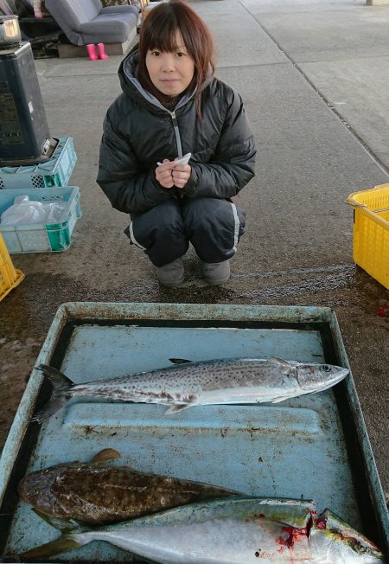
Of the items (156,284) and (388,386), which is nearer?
(388,386)

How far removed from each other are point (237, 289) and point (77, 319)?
3.74ft

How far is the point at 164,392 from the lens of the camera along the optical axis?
2238 millimetres

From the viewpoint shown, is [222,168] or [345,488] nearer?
[345,488]

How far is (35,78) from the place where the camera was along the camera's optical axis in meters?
4.74

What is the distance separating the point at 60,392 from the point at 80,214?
7.72ft

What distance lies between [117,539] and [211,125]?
7.54ft

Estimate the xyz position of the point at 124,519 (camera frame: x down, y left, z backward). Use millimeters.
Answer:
(863, 253, -1770)

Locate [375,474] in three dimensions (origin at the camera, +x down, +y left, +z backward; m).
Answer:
(0.72, -0.68, -1.83)

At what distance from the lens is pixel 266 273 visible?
3.51 metres

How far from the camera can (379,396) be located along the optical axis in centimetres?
252

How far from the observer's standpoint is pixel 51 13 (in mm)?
9648

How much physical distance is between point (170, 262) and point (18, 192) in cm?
170

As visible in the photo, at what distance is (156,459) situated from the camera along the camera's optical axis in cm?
202

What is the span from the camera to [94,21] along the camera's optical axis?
994cm

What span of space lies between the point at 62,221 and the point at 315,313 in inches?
79.5

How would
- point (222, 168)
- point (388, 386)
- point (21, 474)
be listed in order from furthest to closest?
point (222, 168)
point (388, 386)
point (21, 474)

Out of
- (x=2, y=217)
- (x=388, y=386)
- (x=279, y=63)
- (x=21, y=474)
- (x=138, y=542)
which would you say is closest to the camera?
(x=138, y=542)

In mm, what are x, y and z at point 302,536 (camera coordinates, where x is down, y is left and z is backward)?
(815, -344, -1558)

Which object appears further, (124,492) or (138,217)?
(138,217)

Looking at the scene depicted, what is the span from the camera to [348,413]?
7.14 feet

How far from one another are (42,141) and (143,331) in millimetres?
2872

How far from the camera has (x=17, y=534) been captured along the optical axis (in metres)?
1.82
